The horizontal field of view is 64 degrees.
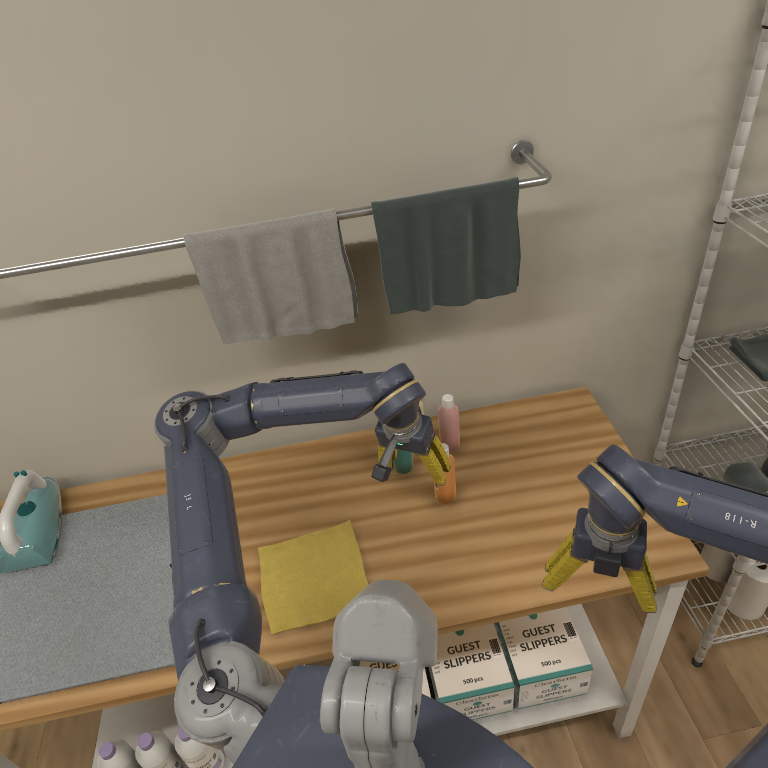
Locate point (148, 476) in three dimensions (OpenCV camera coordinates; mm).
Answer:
(-618, 243, 1624)

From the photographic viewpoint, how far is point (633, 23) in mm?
1184

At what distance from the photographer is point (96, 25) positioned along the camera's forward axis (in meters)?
1.041

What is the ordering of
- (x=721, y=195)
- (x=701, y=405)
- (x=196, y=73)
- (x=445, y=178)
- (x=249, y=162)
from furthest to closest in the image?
(x=701, y=405), (x=721, y=195), (x=445, y=178), (x=249, y=162), (x=196, y=73)

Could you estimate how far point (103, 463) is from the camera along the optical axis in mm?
1633

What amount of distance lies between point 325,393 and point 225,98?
599mm

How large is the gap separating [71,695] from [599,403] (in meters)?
1.485

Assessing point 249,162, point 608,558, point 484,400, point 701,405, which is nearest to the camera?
point 608,558

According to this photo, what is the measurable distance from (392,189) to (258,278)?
13.87 inches

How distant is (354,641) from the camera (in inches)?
19.96

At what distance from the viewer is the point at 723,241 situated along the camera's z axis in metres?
1.533

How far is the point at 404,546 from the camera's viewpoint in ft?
4.506

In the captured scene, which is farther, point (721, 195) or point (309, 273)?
point (721, 195)

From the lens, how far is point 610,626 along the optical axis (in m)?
2.089

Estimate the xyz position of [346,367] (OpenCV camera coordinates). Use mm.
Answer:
(-95, -42, 1574)

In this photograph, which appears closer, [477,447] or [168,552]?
[168,552]

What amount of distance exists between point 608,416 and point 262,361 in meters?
1.040

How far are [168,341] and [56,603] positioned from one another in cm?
62.0

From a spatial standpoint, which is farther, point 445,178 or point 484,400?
point 484,400

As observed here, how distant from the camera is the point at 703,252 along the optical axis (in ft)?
5.063

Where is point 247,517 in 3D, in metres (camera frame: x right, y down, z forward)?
(-0.327, 0.320, 1.484)

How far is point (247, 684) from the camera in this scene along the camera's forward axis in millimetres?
711

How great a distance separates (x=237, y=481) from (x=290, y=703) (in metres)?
0.970
